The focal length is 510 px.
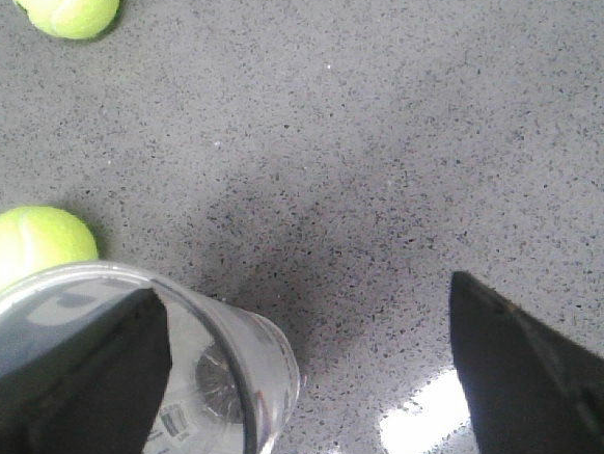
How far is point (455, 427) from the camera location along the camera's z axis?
294 millimetres

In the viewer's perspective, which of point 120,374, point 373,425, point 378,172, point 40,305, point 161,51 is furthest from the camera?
point 161,51

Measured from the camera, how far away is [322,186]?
1.063 ft

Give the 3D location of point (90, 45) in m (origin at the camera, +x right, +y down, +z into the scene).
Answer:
(-0.147, -0.126, 0.355)

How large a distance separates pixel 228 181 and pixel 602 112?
0.782 feet

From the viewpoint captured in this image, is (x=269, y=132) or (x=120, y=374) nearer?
(x=120, y=374)

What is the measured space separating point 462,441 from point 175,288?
0.731 feet

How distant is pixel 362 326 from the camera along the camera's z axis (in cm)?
30.7

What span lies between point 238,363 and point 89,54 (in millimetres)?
305

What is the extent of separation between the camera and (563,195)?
0.311 metres

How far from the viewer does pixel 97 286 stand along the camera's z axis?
0.431ft

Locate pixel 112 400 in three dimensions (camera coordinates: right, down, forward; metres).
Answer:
(-0.033, 0.030, 0.090)

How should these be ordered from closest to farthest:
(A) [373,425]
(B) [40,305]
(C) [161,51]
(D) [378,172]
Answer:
1. (B) [40,305]
2. (A) [373,425]
3. (D) [378,172]
4. (C) [161,51]

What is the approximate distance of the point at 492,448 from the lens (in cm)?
10.0

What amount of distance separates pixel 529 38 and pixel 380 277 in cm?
18.4

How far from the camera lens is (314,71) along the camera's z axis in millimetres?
338

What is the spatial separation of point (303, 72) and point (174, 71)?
88mm

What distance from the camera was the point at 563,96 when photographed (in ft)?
1.056

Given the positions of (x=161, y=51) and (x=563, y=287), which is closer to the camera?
(x=563, y=287)

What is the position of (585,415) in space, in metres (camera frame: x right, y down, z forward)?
(0.036, 0.024, 0.067)

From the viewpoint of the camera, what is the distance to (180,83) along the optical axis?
34.4 cm

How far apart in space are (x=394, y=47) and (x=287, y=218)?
0.443 feet
